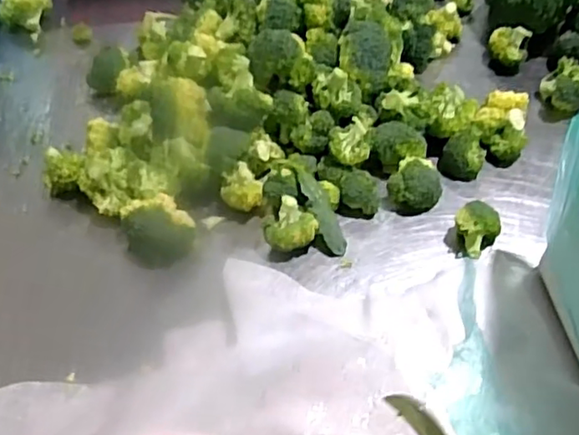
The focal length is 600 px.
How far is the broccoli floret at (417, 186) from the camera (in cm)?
66.5
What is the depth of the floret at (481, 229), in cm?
64.0
